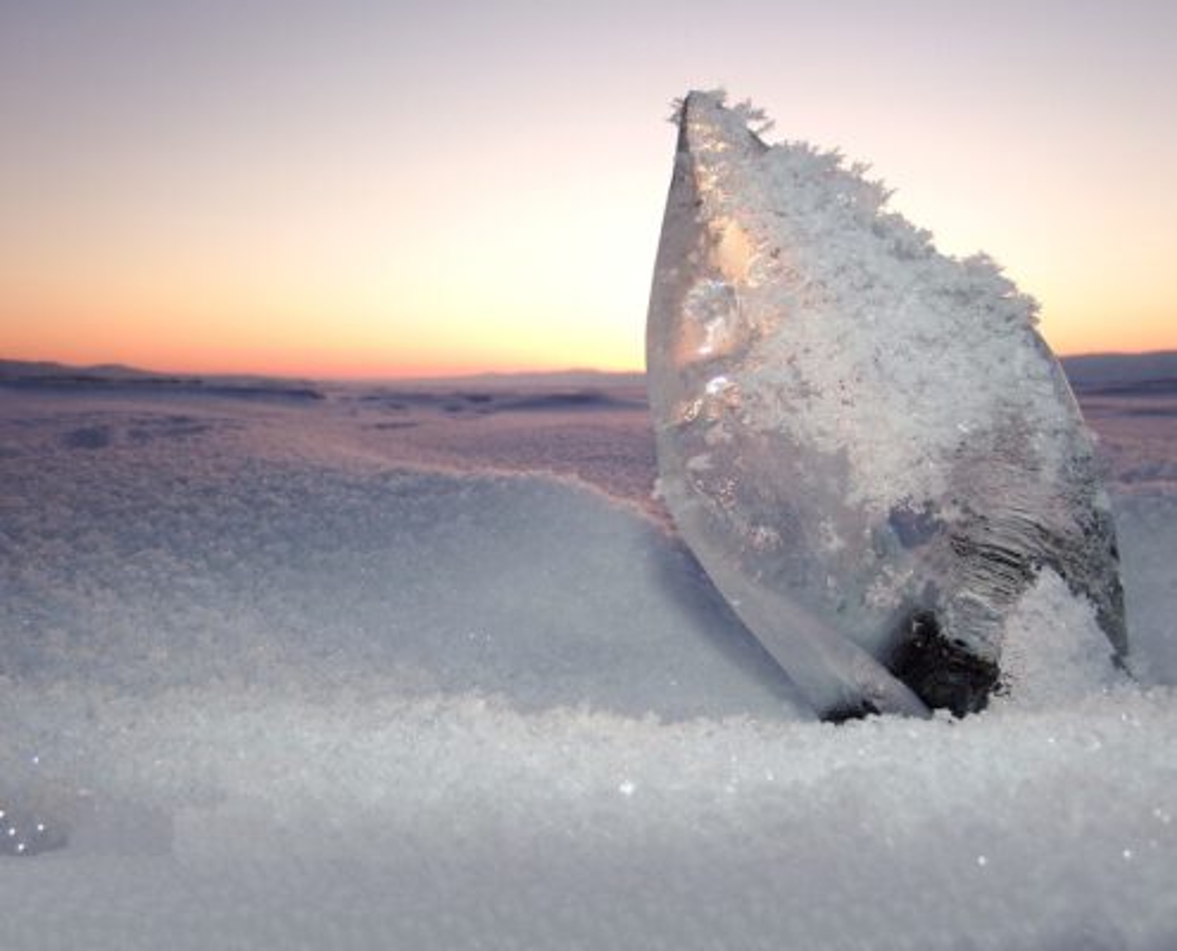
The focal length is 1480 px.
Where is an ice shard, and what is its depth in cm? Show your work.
Pixel: (857, 426)
Edges: (685, 98), (995, 688)
Size in pixels = √((995 - 685)² + (688 - 98)²) = 666 px
Actual size ≈ 30.0 cm
Depth = focal length · actual size / size in pixels = 1480 · 30.0 / 666 = 66.7 cm
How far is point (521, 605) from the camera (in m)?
0.877
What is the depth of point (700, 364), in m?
0.674
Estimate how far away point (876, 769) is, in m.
0.540
